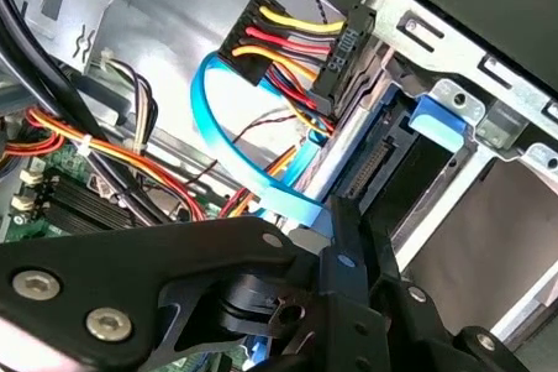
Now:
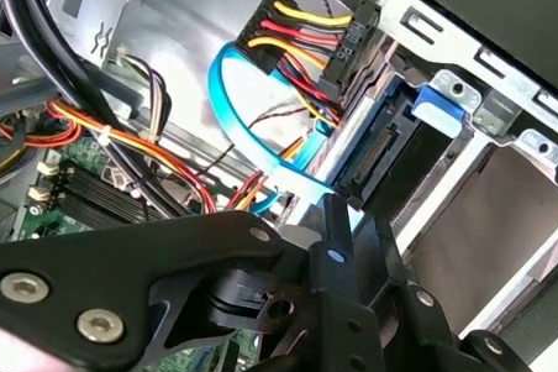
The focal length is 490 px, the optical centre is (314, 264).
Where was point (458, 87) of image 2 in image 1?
[460, 97]
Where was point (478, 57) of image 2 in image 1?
[482, 66]
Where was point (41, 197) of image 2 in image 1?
[24, 206]
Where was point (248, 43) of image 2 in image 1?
[232, 53]
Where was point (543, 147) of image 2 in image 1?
[552, 162]
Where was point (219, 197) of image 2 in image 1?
[210, 206]
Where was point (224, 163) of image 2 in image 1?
[214, 172]
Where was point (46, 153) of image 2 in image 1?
[30, 161]
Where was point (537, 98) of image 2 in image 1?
[547, 110]
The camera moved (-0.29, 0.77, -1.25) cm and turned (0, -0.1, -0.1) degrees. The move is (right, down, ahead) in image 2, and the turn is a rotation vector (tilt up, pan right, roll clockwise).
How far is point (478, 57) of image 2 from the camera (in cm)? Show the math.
Same point in image 1: (482, 66)
Lens distortion: small
With the camera's turn undone = (482, 66) rotated by (0, 0.1, 0.1) degrees = (483, 66)
Shift in y = 66 − 57 = 9 px, too small to triangulate
Depth ≈ 14.0 cm
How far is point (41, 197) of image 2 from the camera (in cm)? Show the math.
Same point in image 1: (24, 206)
Lens distortion: small
With the camera's turn undone = (24, 206) rotated by (0, 0.1, 0.1) degrees = (25, 206)
Shift in x = 25 − 41 = -16 px
Pixels from centre = 25 − 314 = -289 px
Depth = (focal length × move right − pixels from centre × move ahead) / shift = (490 × (-0.29) − (-289) × (-1.25)) / (-16) = (-142.1 − 361.25) / (-16) = -503.35 / (-16) = 31.5 cm
